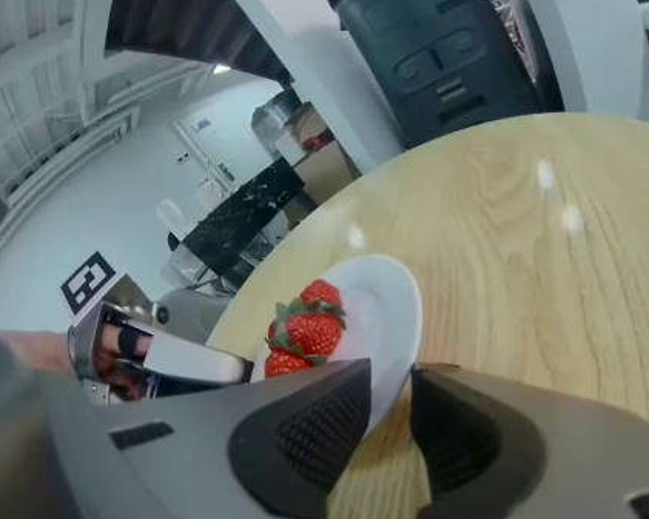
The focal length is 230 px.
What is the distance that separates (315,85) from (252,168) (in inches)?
116.68

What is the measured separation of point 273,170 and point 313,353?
30.81 inches

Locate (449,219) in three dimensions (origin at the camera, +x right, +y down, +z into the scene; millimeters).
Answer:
(97, -32, 164)

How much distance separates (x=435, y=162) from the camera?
0.25 m

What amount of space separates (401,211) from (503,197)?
10.3 centimetres

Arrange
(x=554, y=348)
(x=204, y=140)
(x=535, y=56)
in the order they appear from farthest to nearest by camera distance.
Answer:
(x=204, y=140) → (x=535, y=56) → (x=554, y=348)

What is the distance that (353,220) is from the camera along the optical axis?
0.924 feet

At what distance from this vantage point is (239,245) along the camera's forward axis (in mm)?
717

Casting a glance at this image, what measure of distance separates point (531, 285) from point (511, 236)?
41mm

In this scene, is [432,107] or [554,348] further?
[432,107]

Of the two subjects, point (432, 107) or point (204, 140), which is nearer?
point (432, 107)

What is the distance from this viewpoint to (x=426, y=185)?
0.23m

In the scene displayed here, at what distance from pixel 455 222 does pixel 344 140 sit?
858 mm

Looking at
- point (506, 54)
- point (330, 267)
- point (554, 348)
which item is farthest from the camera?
point (506, 54)

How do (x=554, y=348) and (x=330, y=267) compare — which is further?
(x=330, y=267)

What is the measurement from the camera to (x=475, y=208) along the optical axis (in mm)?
151

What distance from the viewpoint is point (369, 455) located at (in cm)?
9.9

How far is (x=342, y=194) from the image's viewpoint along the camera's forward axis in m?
0.40

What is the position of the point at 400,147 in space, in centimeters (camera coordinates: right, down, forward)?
(36.1, -57.5, 105.9)

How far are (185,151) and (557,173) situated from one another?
145.31 inches

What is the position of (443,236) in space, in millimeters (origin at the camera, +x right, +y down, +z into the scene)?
(87, -17, 157)

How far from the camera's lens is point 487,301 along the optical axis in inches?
3.94

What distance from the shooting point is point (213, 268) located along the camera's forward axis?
67.1cm
